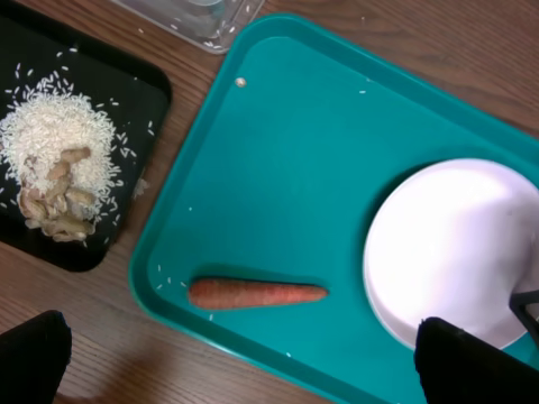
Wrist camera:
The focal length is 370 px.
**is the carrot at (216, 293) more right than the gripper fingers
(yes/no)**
no

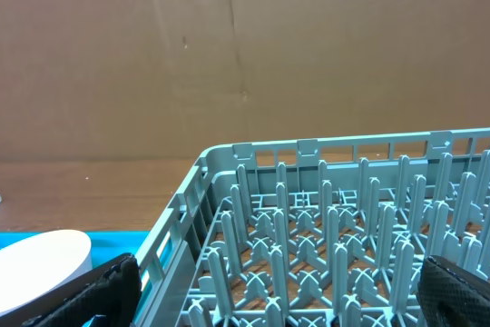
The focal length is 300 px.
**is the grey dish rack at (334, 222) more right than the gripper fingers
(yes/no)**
yes

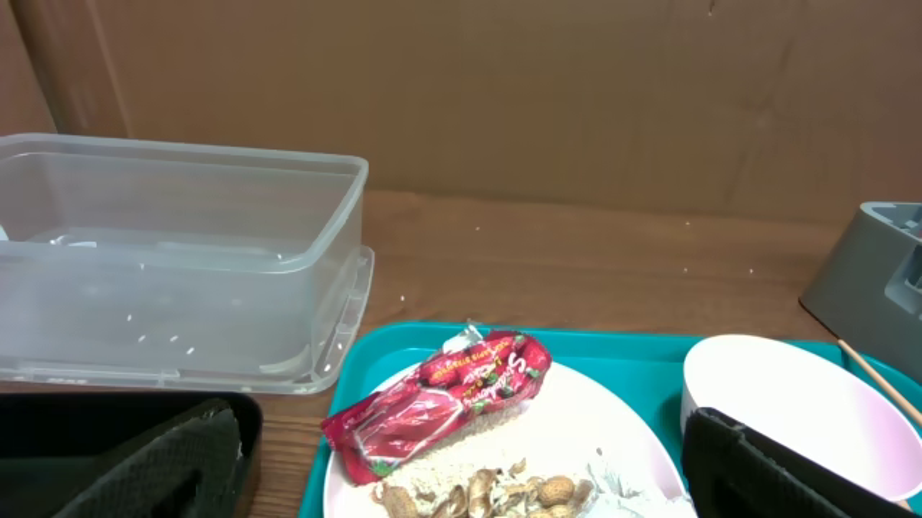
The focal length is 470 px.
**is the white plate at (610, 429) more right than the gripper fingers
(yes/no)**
yes

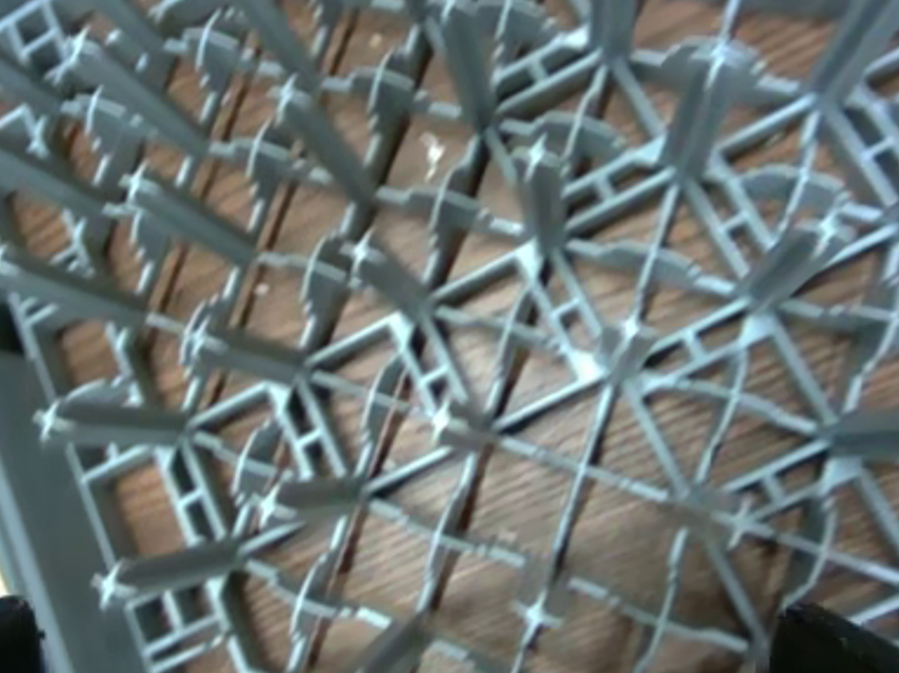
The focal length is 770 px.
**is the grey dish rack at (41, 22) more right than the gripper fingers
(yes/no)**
no

